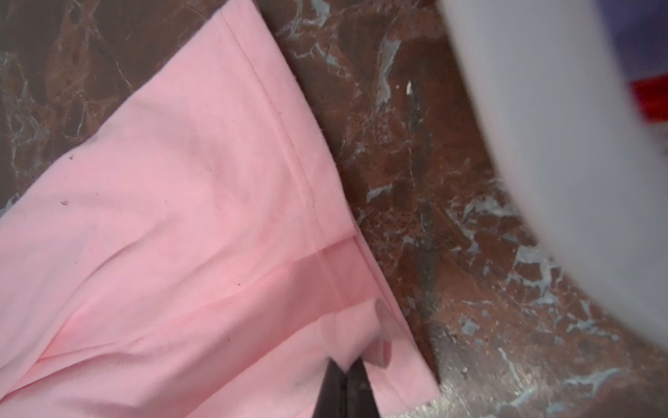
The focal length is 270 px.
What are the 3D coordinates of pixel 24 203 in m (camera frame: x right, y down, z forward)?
(-0.212, -0.004, 0.195)

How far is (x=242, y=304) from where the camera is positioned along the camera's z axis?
15.0 centimetres

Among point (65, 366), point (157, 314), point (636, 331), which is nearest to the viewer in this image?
point (636, 331)

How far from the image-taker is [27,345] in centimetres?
19.4

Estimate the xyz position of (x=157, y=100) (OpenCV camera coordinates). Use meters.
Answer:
(-0.102, -0.059, 0.163)

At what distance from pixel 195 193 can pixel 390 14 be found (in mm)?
133

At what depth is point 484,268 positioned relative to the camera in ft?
0.41

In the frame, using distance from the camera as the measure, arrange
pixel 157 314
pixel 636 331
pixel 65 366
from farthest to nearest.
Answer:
pixel 65 366, pixel 157 314, pixel 636 331

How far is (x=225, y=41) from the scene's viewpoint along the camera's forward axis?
14.5 cm

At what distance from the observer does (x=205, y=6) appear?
0.531 feet

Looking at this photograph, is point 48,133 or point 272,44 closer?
point 272,44

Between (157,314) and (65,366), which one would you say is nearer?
(157,314)

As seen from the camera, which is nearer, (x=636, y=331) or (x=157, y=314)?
(x=636, y=331)

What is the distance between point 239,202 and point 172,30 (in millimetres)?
110

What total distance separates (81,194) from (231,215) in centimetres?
11.2

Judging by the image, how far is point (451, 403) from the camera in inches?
5.19

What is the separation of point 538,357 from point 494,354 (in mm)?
18

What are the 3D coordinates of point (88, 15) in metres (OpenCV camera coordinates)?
(-0.162, -0.120, 0.188)

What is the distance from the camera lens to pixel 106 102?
0.18 metres

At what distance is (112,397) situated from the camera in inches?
6.93

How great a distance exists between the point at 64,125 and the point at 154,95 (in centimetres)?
8.9

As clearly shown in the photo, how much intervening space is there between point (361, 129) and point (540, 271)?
10.3cm

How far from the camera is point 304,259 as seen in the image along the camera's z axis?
0.14 m
